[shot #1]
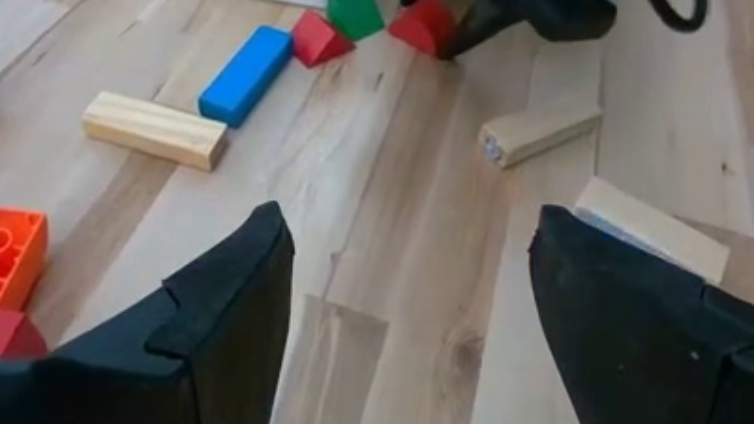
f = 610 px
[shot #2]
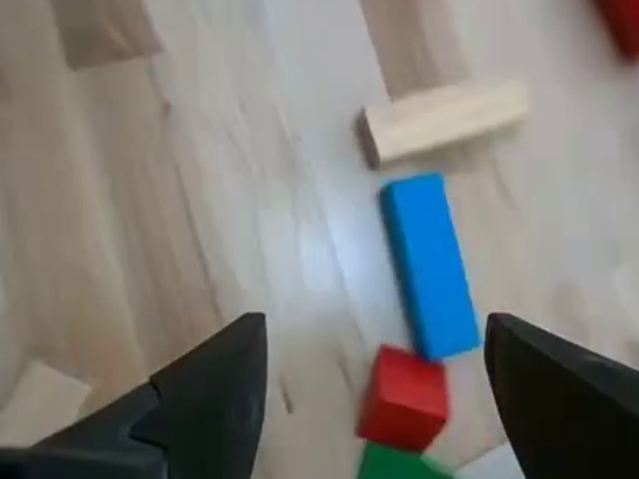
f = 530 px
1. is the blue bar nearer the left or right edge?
Right
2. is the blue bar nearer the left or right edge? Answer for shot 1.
Left
